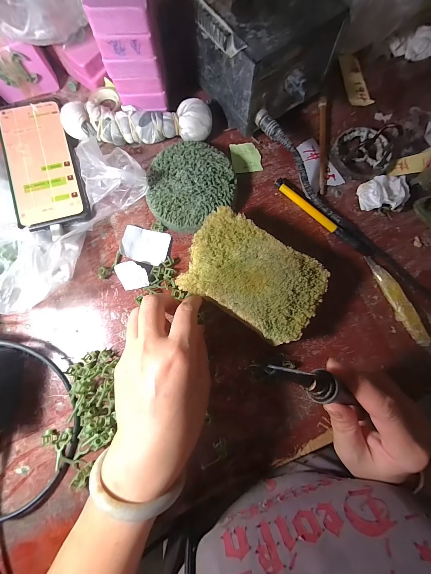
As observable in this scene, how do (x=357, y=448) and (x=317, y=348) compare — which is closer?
(x=357, y=448)

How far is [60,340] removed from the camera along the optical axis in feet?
0.852

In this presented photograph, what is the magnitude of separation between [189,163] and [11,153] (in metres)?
0.209

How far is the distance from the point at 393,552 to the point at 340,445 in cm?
6.2

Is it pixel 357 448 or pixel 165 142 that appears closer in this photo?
pixel 357 448

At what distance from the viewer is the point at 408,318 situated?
26.0 cm

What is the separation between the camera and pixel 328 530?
0.163 m

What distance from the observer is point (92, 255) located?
10.82 inches

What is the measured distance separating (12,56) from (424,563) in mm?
555

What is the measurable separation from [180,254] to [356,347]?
0.225m

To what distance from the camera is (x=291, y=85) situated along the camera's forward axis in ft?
0.814

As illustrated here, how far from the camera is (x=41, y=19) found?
230 mm

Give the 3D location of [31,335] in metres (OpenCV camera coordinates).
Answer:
(-0.202, 0.053, 0.262)

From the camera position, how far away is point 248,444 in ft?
0.812

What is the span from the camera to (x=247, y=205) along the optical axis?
28.7cm

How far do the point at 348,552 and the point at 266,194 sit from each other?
12.40 inches

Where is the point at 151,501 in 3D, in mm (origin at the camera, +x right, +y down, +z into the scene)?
(-44, 146, 162)

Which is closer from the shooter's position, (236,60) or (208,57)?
(236,60)

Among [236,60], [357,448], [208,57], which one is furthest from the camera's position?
[208,57]

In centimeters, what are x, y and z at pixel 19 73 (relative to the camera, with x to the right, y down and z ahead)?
(-22.4, -24.5, 27.3)

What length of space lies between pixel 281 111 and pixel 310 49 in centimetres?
5.9

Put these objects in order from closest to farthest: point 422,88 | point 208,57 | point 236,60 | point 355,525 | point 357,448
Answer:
1. point 355,525
2. point 357,448
3. point 236,60
4. point 208,57
5. point 422,88

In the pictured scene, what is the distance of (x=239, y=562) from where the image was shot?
0.501ft
